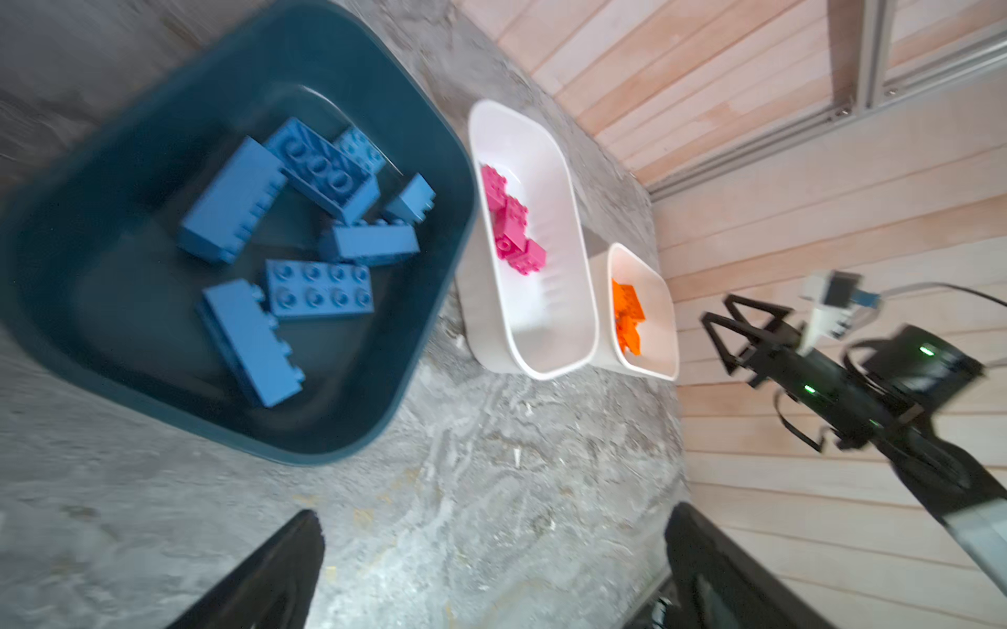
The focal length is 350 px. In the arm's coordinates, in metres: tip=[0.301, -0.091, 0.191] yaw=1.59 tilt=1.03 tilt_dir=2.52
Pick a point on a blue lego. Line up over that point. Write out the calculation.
Blue lego: pixel (236, 199)
Going straight down, the gripper lands at: (280, 479)
Error right in the picture: about -0.054 m
Error up in the picture: about 0.139 m
Picture right, in the arm's axes = (cos(yaw), sin(yaw)) = (cos(1.59), sin(1.59)) = (-0.019, 1.000)
Picture up, in the arm's axes = (-sin(yaw), cos(yaw)) = (-1.000, -0.019)
Move = error right * picture right + error up * picture up = -0.054 * (-0.019, 1.000) + 0.139 * (-1.000, -0.019) = (-0.138, -0.057) m
Goal = tip + move = (0.301, -0.091) + (-0.138, -0.057) = (0.163, -0.148) m
Distance to move = sqrt((-0.138)^2 + (-0.057)^2) = 0.149 m
Already lined up (within 0.02 m)? 0.149 >= 0.02, so no
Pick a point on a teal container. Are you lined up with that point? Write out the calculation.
Teal container: pixel (99, 282)
Going straight down, the gripper lands at: (280, 479)
Error right in the picture: about -0.095 m
Error up in the picture: about 0.090 m
Picture right, in the arm's axes = (cos(yaw), sin(yaw)) = (cos(1.59), sin(1.59)) = (-0.019, 1.000)
Picture up, in the arm's axes = (-sin(yaw), cos(yaw)) = (-1.000, -0.019)
Move = error right * picture right + error up * picture up = -0.095 * (-0.019, 1.000) + 0.090 * (-1.000, -0.019) = (-0.088, -0.097) m
Goal = tip + move = (0.301, -0.091) + (-0.088, -0.097) = (0.213, -0.188) m
Distance to move = sqrt((-0.088)^2 + (-0.097)^2) = 0.131 m
Lined up (within 0.02 m)? 0.131 >= 0.02, so no
